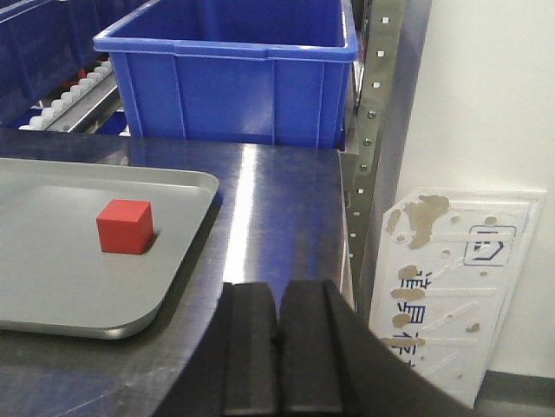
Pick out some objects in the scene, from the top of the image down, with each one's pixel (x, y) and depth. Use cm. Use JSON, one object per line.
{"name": "blue plastic bin", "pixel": [258, 71], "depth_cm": 58.7}
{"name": "red cube", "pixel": [124, 226], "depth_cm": 36.7}
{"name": "gray tray", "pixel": [55, 277], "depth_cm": 35.4}

